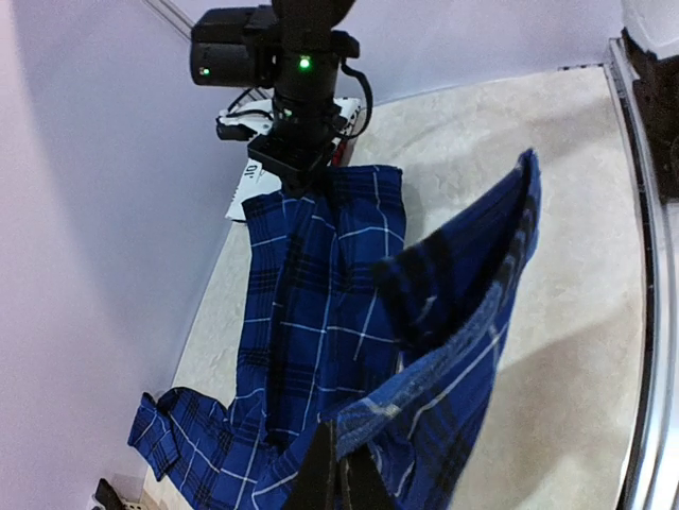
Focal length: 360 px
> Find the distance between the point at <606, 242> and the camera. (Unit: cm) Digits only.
30.5
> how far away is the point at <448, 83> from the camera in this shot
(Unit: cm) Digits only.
59.1
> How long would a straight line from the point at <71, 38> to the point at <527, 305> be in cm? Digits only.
81.7
